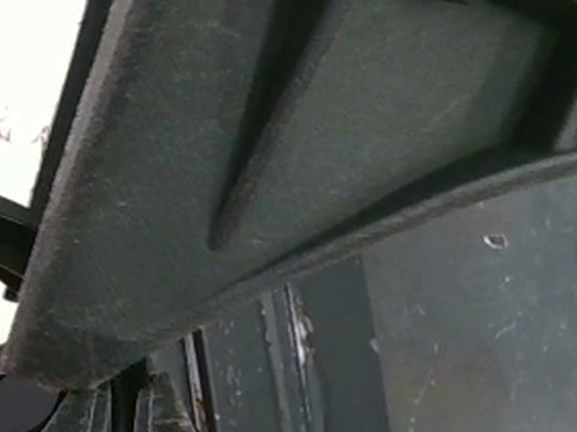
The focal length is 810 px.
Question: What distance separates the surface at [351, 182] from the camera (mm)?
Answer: 119 millimeters

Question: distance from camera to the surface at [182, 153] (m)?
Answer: 0.111 meters

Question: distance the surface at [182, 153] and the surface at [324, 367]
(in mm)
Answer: 372 millimeters

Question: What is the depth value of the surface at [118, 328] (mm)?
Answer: 116 millimeters

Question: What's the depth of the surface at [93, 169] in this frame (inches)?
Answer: 4.2 inches

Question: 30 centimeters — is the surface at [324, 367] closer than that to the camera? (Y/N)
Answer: N

